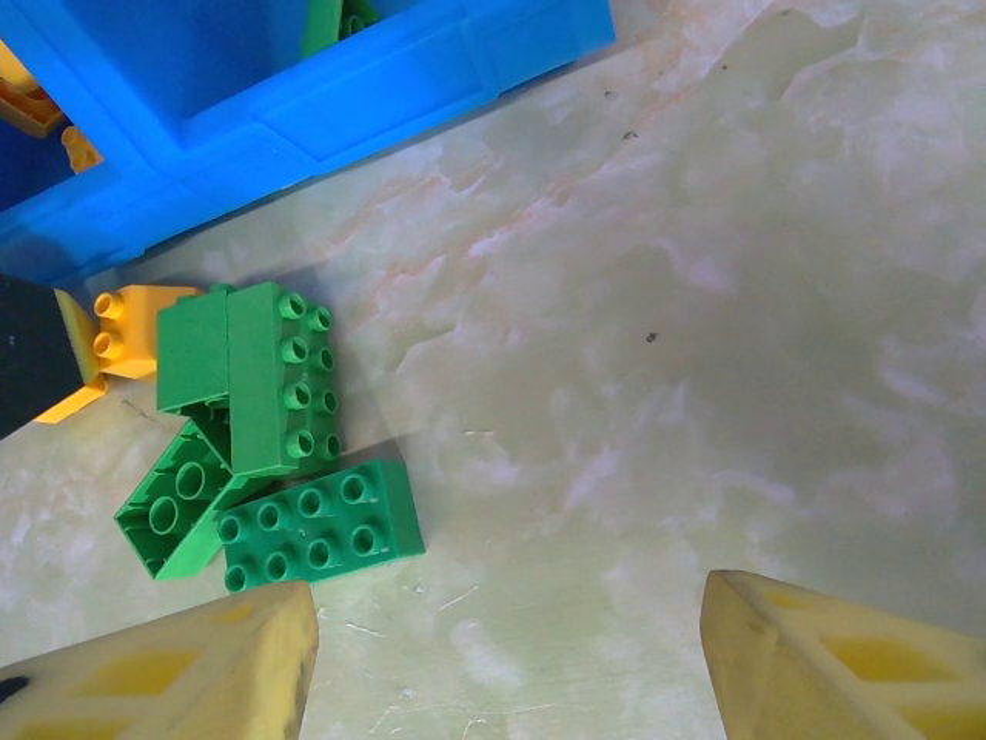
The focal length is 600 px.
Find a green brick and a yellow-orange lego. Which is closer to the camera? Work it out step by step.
Green brick: at (350, 520), depth: about 18.9 cm
Yellow-orange lego: at (125, 346), depth: about 22.3 cm
Depths: 18.9 < 22.3
Closer to the camera: green brick
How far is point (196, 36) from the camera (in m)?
0.219
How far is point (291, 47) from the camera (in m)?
0.261
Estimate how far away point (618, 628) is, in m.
0.174
